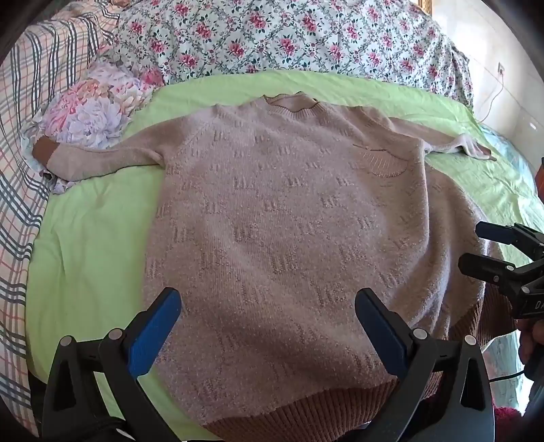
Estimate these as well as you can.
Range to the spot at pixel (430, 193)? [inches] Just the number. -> 9.0
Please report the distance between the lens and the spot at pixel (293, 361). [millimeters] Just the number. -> 129
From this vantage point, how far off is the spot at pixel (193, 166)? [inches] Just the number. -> 10.3
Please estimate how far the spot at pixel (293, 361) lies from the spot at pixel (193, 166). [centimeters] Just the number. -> 25.3
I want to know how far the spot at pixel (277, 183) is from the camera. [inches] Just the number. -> 9.8
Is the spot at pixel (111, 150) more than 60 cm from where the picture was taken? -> No.
